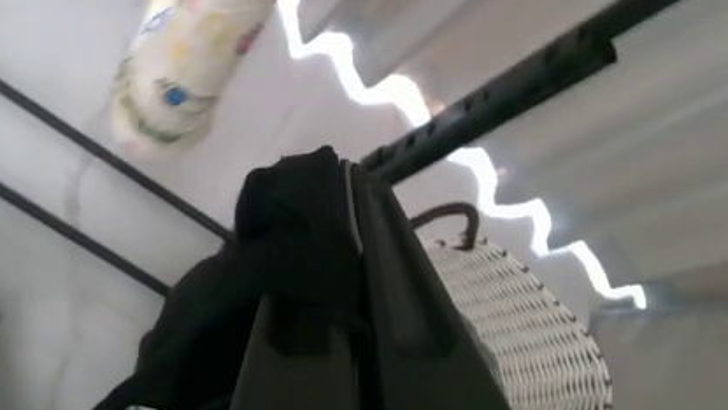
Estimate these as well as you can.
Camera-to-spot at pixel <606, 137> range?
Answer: It's about 123.5 centimeters away.
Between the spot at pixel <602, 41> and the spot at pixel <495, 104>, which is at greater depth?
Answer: The spot at pixel <495, 104> is deeper.
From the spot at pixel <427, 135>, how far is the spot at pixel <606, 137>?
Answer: 83.3 centimeters or so.
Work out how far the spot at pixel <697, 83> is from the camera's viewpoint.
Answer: I'd say 107.0 centimeters.
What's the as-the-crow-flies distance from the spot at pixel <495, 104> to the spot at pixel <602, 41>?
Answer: Just about 9.2 centimeters.
